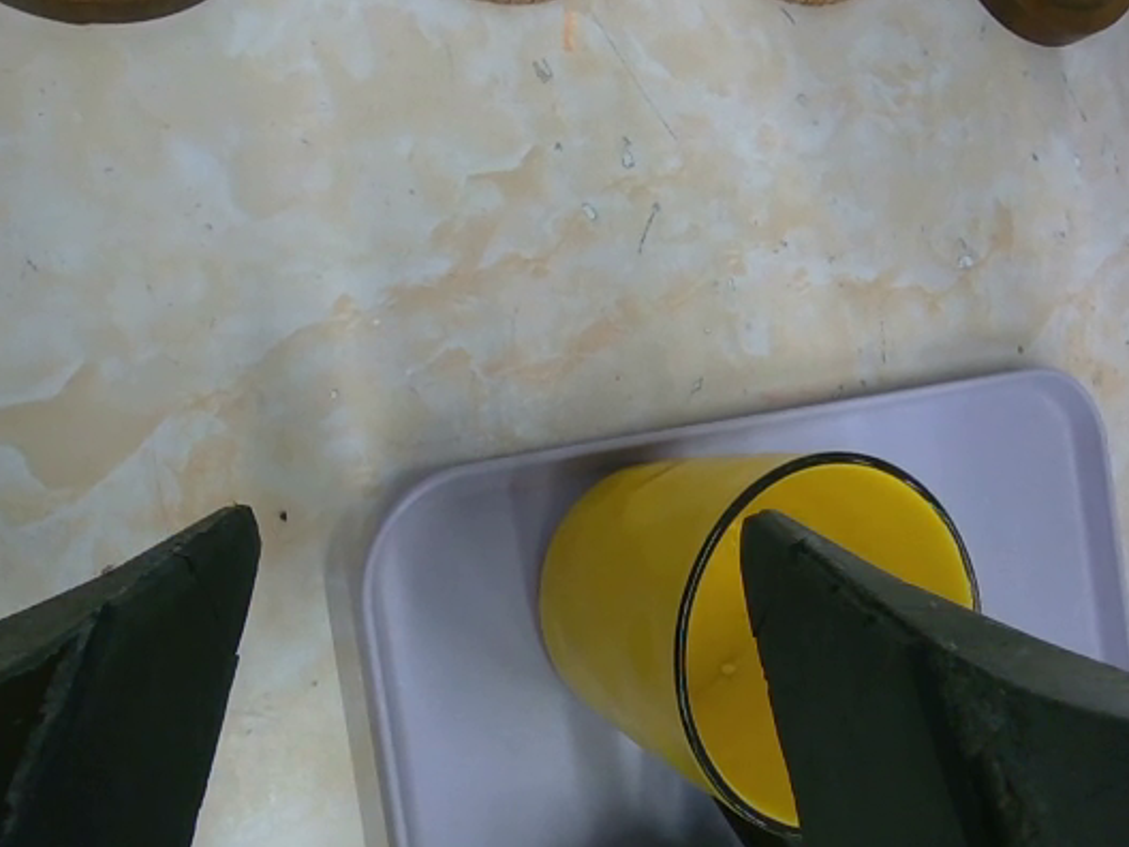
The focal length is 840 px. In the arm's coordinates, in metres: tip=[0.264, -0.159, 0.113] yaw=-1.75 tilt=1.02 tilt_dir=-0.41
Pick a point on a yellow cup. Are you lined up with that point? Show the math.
Yellow cup: at (642, 593)
Where the gripper would land, going straight down: (391, 526)
Offset right in the image ≈ 0.046 m
Offset up in the image ≈ -0.015 m
Image right, in the arm's axes = (cos(yaw), sin(yaw)) = (cos(-1.75), sin(-1.75)) = (-0.178, -0.984)
Image up, in the arm's axes = (-sin(yaw), cos(yaw)) = (0.984, -0.178)
Move = offset right × image right + offset up × image up = 0.046 × (-0.178, -0.984) + (-0.015) × (0.984, -0.178) = (-0.023, -0.043) m
Target = tip + move = (0.264, -0.159) + (-0.023, -0.043) = (0.241, -0.202) m
Length of the move = √((-0.023)² + (-0.043)²) = 0.049 m
Lined up (within 0.02 m)? 0.049 ≥ 0.02, so no
